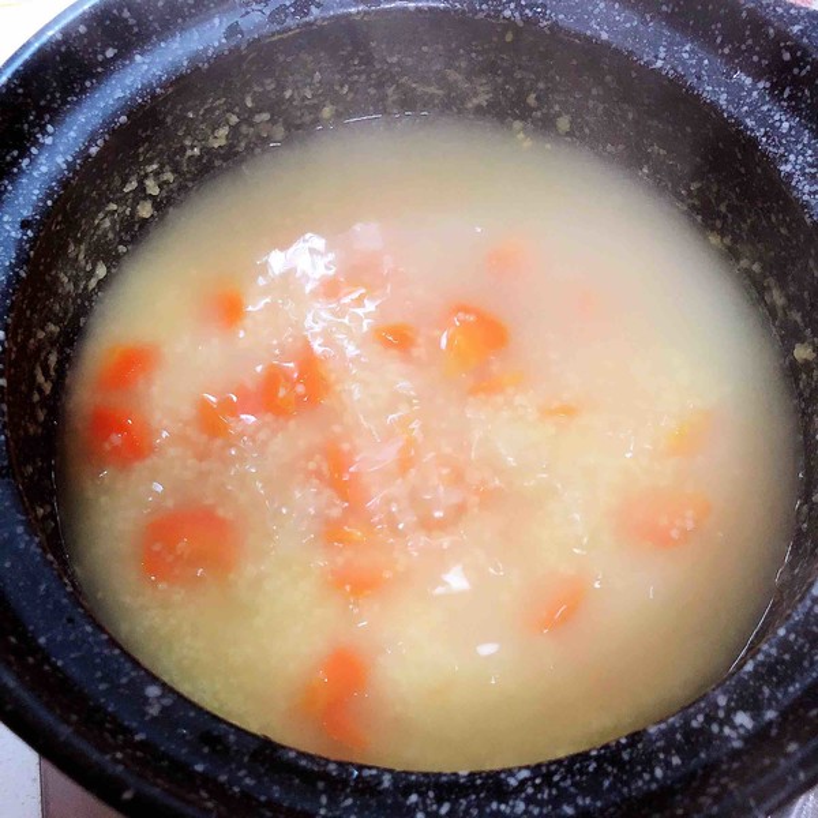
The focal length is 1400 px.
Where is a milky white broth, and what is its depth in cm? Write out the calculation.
Location: (427, 449)
Edge pixels: (67, 416), (792, 487)
Size in the image = sqrt((792 - 67)^2 + (487 - 416)^2) = 728 px
Actual size: about 18.5 cm
Distance from the camera = focal length * actual size / size in the image = 1400 * 18.5 / 728 = 35.6 cm
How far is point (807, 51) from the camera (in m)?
0.34
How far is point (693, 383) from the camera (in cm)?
37.0
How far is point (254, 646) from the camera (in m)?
0.33
